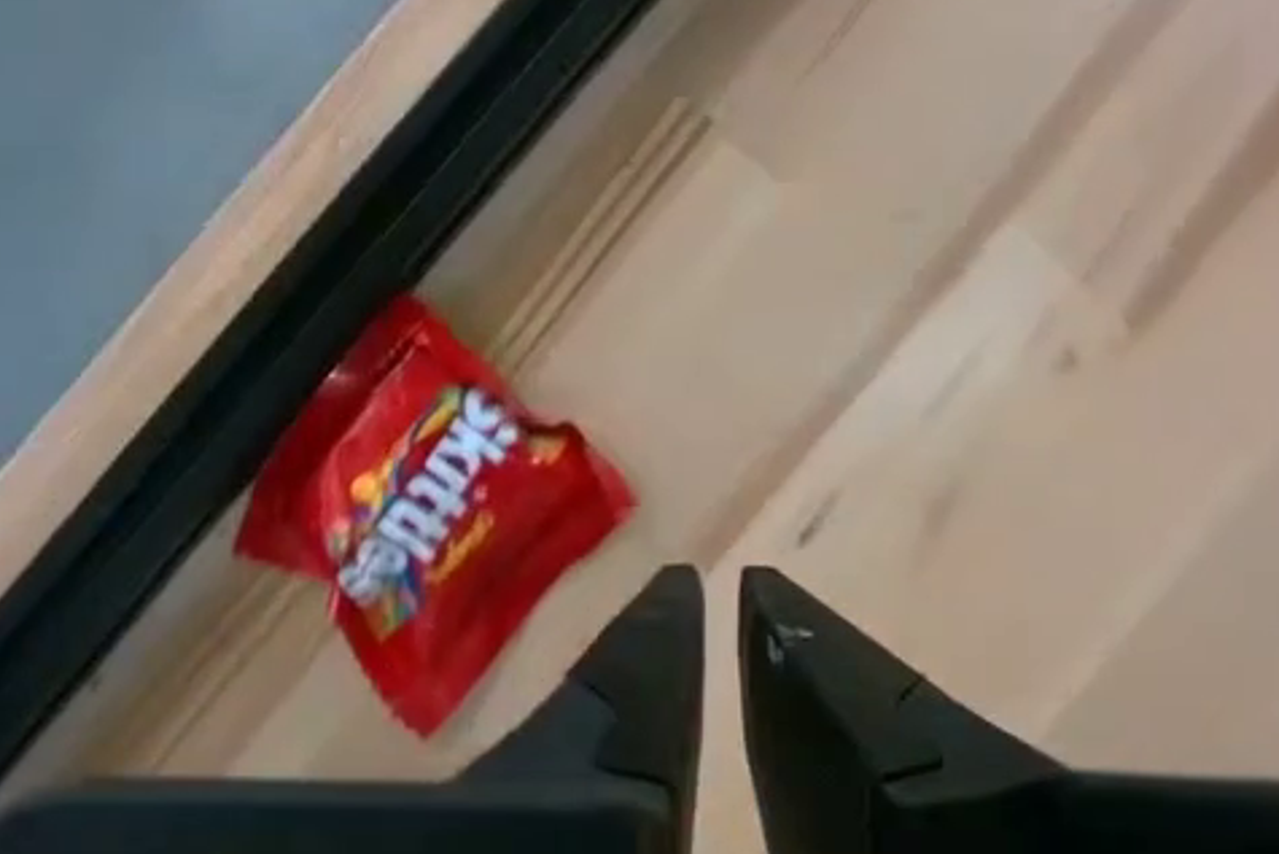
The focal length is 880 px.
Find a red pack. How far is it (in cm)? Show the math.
Position in the image: (434, 502)
Endpoints: (304, 412), (528, 610)
Span in the image = √((528 − 304)² + (610 − 412)²) = 299 px
True span ≈ 6.6 cm
Depth = focal length × true span / span in the image = 880 × 6.6 / 299 = 19.4 cm
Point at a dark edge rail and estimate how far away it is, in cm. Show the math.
Position in the image: (367, 249)
Endpoints: (169, 399), (255, 472)
Span in the image = √((255 − 169)² + (472 − 399)²) = 113 px
True span ≈ 2.3 cm
Depth = focal length × true span / span in the image = 880 × 2.3 / 113 = 17.9 cm
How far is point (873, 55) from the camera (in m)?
0.204
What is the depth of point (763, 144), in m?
0.204
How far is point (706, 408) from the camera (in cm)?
20.5
